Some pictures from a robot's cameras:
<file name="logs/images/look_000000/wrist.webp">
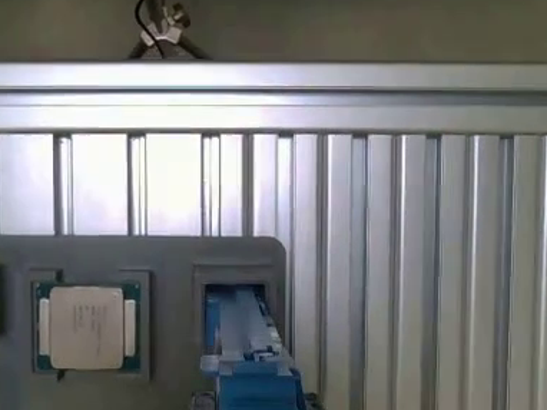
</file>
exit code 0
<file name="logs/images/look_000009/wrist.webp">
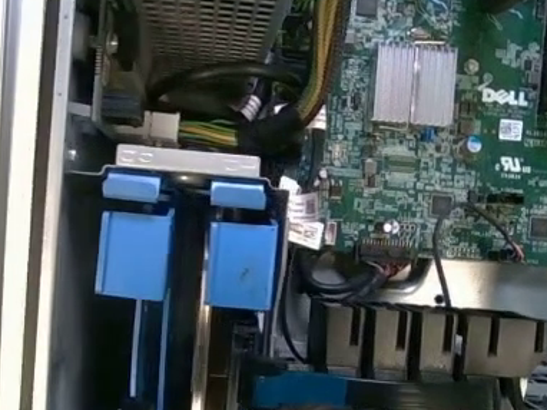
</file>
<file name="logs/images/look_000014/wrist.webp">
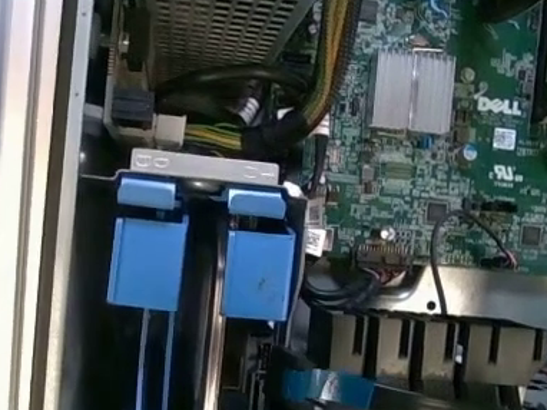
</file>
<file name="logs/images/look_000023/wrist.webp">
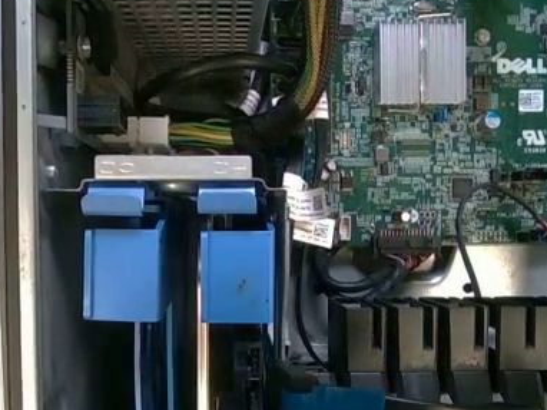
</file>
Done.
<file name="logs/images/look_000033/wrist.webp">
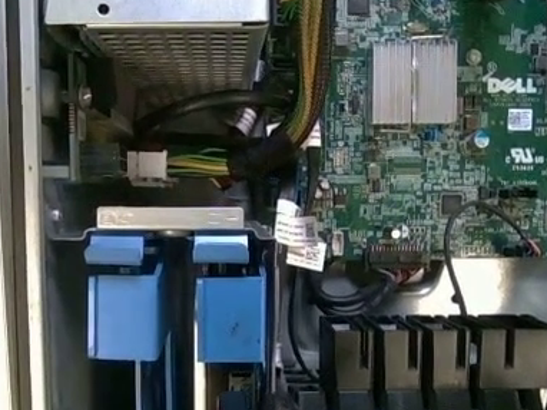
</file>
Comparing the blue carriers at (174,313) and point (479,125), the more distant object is point (479,125).
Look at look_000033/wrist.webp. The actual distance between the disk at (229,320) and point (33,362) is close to 58 millimeters.
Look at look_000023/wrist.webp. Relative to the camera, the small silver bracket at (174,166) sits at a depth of 158 millimeters.
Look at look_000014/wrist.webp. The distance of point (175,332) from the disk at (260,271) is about 51 millimeters.
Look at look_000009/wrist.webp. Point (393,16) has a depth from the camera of 327 millimeters.
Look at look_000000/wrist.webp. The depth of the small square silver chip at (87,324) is 272 millimeters.
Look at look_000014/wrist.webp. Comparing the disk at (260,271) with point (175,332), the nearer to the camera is the disk at (260,271).
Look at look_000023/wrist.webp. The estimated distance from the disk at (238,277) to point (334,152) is 158 millimeters.
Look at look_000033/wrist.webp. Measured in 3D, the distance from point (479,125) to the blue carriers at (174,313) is 206 millimeters.
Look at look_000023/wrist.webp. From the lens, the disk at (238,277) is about 158 millimeters away.
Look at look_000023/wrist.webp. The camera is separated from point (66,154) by 165 millimeters.
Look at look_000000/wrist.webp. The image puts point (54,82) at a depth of 289 millimeters.
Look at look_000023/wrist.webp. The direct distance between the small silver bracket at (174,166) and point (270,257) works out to 37 millimeters.
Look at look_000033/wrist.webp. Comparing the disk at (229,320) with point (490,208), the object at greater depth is point (490,208).
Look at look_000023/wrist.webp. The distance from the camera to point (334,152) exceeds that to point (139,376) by 122 millimeters.
